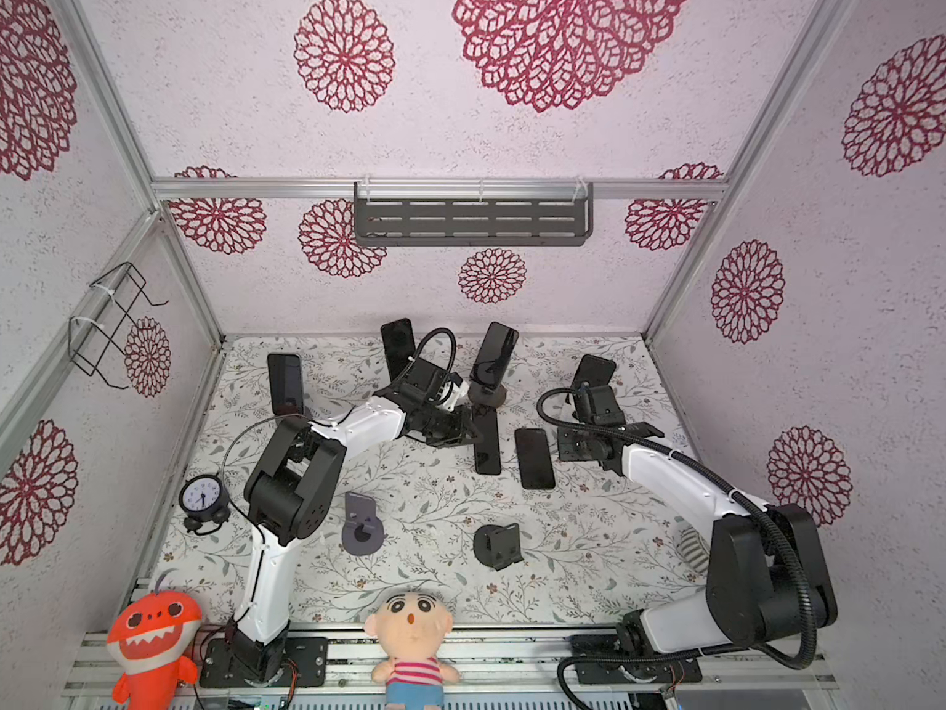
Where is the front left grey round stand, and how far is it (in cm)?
(363, 532), 84.6 cm
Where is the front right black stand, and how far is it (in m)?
(493, 539), 0.803 m
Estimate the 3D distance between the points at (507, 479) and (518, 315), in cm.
47.8
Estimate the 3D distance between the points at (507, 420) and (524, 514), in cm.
23.0
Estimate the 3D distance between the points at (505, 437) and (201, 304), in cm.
82.4
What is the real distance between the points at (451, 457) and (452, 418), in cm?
16.9
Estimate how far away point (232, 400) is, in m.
1.11
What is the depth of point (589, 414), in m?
0.73
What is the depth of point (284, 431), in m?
0.57
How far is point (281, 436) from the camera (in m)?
0.57
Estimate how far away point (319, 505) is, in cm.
55.9
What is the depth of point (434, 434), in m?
0.85
